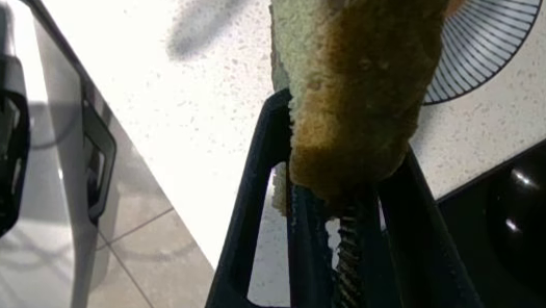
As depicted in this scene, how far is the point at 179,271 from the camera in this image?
4.710 ft

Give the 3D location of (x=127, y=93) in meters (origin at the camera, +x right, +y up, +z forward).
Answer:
(-0.105, 0.043, 0.486)

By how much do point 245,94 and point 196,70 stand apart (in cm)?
4.1

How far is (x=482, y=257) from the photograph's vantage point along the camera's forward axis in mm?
575

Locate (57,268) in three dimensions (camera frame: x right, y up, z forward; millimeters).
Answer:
(-384, -206, 1198)

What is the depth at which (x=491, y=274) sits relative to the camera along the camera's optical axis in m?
0.581

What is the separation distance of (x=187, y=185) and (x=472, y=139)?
0.228m

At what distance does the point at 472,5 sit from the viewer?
19.60 inches

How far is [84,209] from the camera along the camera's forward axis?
3.996 ft

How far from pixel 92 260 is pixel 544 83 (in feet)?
3.148

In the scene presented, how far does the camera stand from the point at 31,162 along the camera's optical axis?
1159 millimetres

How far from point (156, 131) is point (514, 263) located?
32.2cm

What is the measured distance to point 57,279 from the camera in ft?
3.941

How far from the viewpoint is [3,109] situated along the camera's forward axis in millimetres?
1128

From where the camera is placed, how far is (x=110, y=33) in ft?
1.527

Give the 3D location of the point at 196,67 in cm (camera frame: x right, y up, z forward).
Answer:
(-5.6, 6.2, 48.5)

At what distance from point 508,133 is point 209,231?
25.1cm
